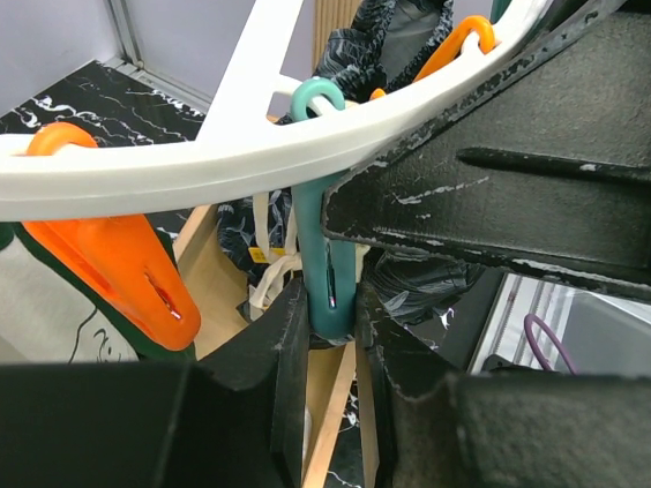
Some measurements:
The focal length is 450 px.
The orange peg seen at 125,264 lies at roughly 12.1 cm from the camera.
Out of pixel 99,19 and the teal peg seen at 319,249, closest to the camera is the teal peg seen at 319,249.
For pixel 312,61 versus pixel 448,231, the deeper object is pixel 312,61.
The photo places pixel 319,440 at a depth of 42.3 cm.
Judging by eye, pixel 69,70 is 73.2 cm from the camera.
Measured point to point, the teal peg seen at 319,249 and the orange peg seen at 125,264 are 5.2 cm apart.
The distance of pixel 638,239 from pixel 448,231 is about 3.8 cm.
